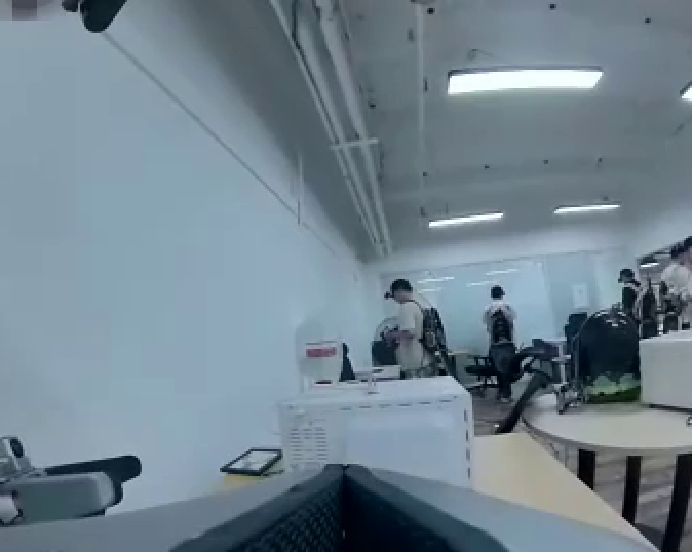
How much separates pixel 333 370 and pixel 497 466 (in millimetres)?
1390

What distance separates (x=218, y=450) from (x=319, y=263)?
209.6 centimetres

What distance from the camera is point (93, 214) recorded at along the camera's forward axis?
71.2 centimetres

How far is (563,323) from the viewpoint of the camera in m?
4.811

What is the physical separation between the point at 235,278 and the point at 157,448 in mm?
843

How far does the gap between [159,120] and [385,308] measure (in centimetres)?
486.2

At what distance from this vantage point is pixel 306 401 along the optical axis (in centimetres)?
70.7

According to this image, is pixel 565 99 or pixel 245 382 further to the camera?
pixel 565 99

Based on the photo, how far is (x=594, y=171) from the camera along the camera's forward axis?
483.2 cm

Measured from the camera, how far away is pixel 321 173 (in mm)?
3562

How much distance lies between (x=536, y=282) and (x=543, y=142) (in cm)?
234.7

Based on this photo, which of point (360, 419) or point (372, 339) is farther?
point (372, 339)

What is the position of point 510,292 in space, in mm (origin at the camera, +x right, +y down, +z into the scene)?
(2899, 245, 5116)

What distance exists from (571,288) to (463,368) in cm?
246.6

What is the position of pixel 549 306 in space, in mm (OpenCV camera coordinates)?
(3598, 476, 4915)

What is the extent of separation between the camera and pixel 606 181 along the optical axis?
479.8 centimetres

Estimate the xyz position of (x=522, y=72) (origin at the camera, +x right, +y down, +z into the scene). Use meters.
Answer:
(1.255, -1.495, 1.897)

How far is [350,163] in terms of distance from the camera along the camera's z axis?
9.407 ft

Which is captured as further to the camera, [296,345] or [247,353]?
[296,345]

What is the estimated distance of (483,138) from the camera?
4253 mm

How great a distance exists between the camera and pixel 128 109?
2.789ft

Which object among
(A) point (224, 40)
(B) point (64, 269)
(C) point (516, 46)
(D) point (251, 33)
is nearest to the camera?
(B) point (64, 269)

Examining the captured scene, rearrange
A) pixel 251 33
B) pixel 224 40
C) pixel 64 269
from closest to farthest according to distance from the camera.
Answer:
pixel 64 269 < pixel 224 40 < pixel 251 33
